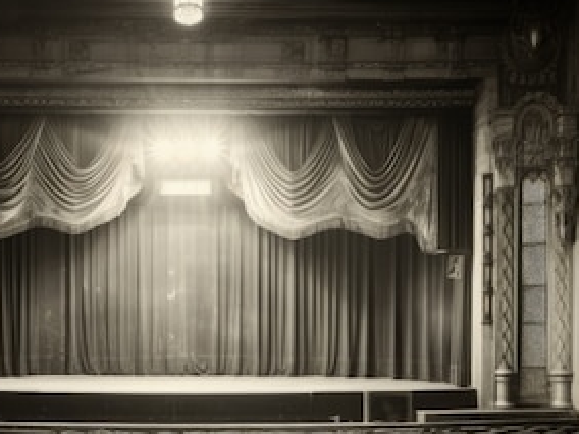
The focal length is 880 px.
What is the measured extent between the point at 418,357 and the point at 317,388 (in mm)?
2750

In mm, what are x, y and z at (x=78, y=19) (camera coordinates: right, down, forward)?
(-3057, -2870, 12612)

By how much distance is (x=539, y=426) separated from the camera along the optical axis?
1151 centimetres

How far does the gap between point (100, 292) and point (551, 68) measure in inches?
329

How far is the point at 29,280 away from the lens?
608 inches

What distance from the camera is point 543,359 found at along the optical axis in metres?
12.7

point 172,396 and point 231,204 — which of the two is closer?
point 172,396

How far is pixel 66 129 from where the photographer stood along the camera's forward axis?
13974 millimetres

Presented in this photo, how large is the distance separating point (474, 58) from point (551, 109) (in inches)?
51.7

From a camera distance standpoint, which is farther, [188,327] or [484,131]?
[188,327]

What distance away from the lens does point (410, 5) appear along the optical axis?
13112 mm

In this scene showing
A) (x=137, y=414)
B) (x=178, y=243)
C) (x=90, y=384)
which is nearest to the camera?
(x=137, y=414)

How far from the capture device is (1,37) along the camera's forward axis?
1248cm

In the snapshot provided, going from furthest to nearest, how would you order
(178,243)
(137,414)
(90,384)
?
1. (178,243)
2. (90,384)
3. (137,414)

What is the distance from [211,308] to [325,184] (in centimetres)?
350

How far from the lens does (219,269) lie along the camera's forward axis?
16293 millimetres

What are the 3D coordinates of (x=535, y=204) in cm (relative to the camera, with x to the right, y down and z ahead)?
(343, -16, 1294)

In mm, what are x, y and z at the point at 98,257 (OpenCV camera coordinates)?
(-3492, 744, 15850)

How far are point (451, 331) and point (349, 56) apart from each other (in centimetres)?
489

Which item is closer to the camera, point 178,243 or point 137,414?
point 137,414

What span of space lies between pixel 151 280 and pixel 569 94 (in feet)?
25.2

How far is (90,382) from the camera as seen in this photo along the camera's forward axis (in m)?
14.1

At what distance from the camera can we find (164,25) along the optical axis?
12.8 meters
